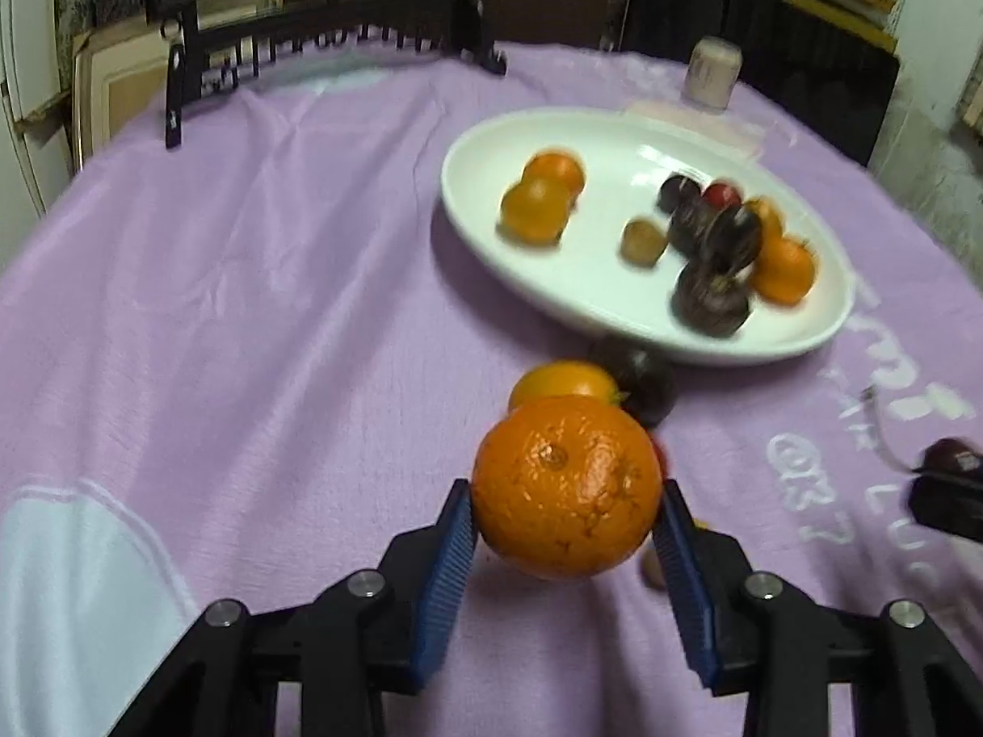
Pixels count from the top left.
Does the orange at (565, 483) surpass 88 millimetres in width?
No
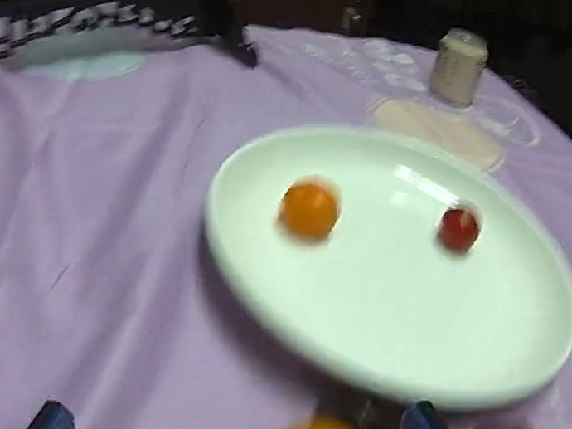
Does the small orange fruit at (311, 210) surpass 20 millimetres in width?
Yes
